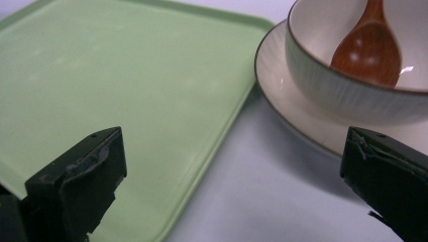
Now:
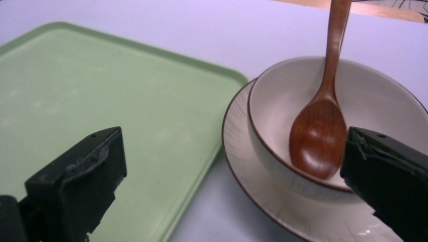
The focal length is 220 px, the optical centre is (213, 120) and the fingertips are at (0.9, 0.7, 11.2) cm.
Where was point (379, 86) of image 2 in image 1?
out of view
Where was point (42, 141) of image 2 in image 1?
[68, 93]
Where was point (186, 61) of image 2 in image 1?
[206, 12]
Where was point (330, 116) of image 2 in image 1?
[378, 39]
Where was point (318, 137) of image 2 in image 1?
[365, 62]
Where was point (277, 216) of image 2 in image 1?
[323, 140]
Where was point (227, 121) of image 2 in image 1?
[259, 60]
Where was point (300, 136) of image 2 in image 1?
[344, 66]
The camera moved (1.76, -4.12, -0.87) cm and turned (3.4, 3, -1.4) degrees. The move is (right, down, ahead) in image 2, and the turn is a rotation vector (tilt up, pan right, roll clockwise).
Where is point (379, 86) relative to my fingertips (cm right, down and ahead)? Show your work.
Match in image 1: out of view, so can't triangulate
Depth ≈ 16.7 cm
Right of the camera ≈ 12.7 cm
Down from the camera ≈ -2.7 cm
From the fingertips = (right, down, depth) - fingertips = (12.7, -2.7, 16.7) - (0.9, 0.7, 11.2) = (11.8, -3.4, 5.5) cm
Between the fingers? no
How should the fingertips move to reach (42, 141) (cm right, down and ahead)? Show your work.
Match in image 1: (68, 93)
Lens distortion: small
With the camera's turn undone = (68, 93) rotated by (-3.4, -3, 1.4) degrees = (52, 102)
Disparity in y = 102 - 141 = -39 px
Pixels from centre = 102 - 120 = -18 px
Depth = (focal length · move down - pixels from centre · move ahead) / disparity = (220 · (-4.12) - (-18) · (-0.87)) / (-39) = (-906.4 - 15.66) / (-39) = -922.06 / (-39) = 23.6 cm
Right of the camera ≈ -18.5 cm
Down from the camera ≈ 2.3 cm
From the fingertips = (right, down, depth) - fingertips = (-18.5, 2.3, 23.6) - (0.9, 0.7, 11.2) = (-19.4, 1.6, 12.4) cm
Between the fingers? no
